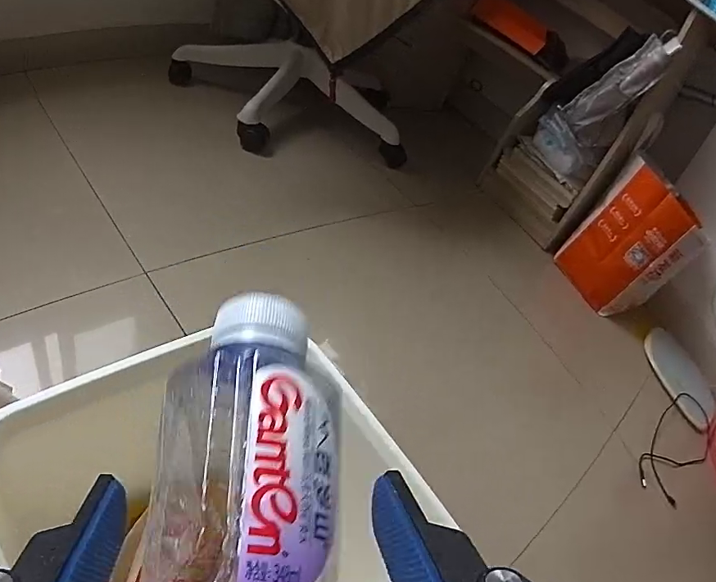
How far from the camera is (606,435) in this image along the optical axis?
0.807m

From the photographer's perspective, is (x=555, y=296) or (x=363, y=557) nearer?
(x=363, y=557)

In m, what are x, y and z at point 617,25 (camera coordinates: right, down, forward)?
(0.713, -0.705, 1.070)

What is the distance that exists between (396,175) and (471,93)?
0.685 m

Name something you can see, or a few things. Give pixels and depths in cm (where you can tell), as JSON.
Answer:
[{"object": "clear plastic water bottle", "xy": [252, 539]}, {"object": "white trash bin", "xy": [15, 441], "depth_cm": 20.4}]

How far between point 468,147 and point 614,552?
1104 millimetres

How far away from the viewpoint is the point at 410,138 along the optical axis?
50.18 inches

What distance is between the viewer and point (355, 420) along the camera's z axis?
0.291 m

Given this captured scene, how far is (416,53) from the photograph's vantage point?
1.310 meters

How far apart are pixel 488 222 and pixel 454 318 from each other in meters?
0.379

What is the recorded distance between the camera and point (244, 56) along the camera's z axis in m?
1.073

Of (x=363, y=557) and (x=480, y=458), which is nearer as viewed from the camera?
(x=363, y=557)

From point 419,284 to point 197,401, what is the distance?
30.38 inches

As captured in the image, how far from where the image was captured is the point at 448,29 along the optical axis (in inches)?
51.27

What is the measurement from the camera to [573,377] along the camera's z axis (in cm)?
87.0

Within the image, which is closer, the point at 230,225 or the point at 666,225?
the point at 230,225

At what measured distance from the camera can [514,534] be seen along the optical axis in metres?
0.600

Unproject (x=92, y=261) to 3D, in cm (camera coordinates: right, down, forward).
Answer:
(-35.6, -4.8, 62.0)
